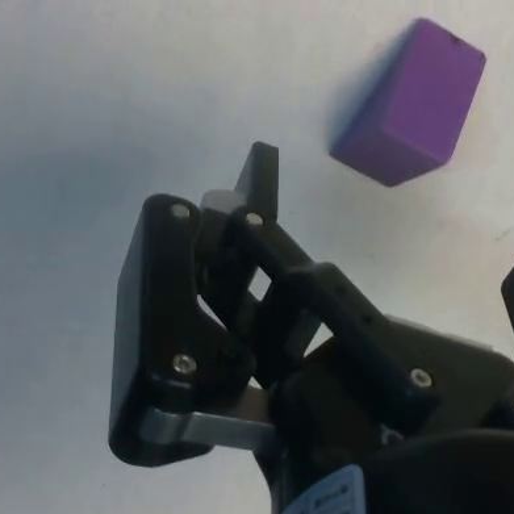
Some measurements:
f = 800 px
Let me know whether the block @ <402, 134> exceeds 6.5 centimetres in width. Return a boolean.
False
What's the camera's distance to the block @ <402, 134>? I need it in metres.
0.265 metres
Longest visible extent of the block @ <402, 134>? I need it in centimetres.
5.7 centimetres
